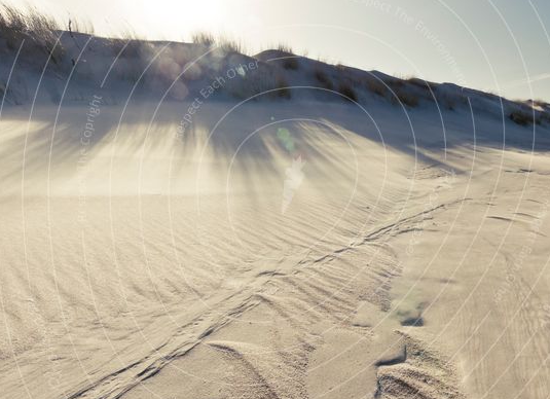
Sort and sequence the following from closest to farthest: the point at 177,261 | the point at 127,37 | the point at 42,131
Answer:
the point at 177,261
the point at 42,131
the point at 127,37

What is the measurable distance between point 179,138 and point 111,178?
2310 mm

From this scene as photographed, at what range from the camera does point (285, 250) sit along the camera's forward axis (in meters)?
3.19

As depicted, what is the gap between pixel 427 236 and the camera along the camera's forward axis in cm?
351

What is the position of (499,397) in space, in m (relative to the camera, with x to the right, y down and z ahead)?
(0.89, 0.78, 1.53)

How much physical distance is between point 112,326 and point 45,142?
13.3ft

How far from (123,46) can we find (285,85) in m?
4.77

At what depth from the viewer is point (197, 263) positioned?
282cm

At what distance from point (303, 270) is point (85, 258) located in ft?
4.70

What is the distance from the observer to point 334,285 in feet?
8.57

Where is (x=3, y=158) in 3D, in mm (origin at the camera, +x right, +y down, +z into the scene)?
(-2853, -422, 4389)

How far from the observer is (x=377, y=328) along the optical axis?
207 cm

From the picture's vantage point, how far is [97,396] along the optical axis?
5.06 feet

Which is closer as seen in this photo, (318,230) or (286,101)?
(318,230)

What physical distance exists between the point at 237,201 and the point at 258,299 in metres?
1.91

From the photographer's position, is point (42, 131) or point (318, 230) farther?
point (42, 131)

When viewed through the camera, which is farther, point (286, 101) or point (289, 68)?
point (289, 68)

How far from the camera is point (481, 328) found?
2.00 m

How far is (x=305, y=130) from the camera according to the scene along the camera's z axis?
881cm

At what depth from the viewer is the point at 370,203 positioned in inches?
183

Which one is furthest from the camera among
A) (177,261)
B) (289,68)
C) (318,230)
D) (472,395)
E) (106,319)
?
(289,68)

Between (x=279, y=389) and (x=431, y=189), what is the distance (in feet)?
14.5

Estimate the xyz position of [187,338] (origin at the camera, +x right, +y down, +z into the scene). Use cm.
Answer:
(-42, 68, 195)
